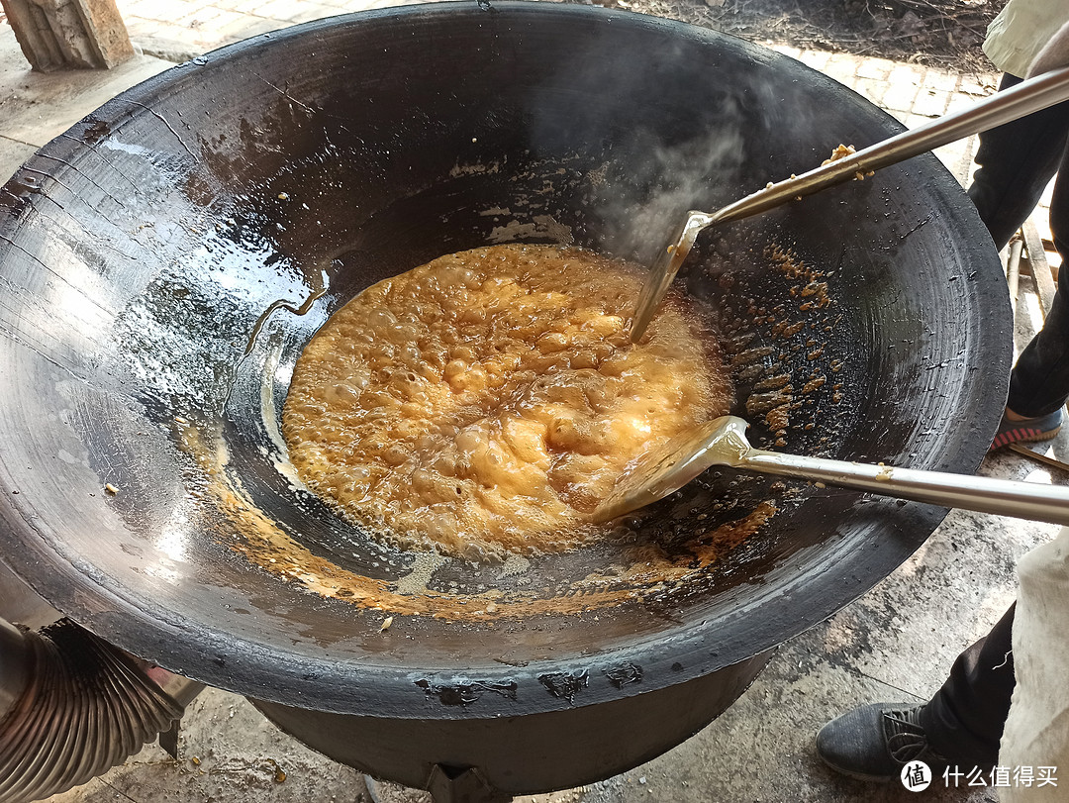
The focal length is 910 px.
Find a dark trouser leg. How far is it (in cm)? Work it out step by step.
Position in the image: (974, 701)
Edges: (952, 763), (1015, 603)
Apparent span = √((1015 - 952)² + (763 - 603)²) = 172 px
Physical span ≈ 25.3 cm
Depth = focal length × physical span / apparent span = 910 × 25.3 / 172 = 133.9 cm
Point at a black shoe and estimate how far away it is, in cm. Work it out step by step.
Position in the image: (877, 742)
Edges: (817, 742), (942, 756)
Apparent span = √((942 - 817)² + (756 - 742)²) = 126 px
Physical span ≈ 19.9 cm
Depth = focal length × physical span / apparent span = 910 × 19.9 / 126 = 143.7 cm
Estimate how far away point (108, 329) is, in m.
1.192
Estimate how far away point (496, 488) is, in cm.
133.8
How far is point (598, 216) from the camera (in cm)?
169.9
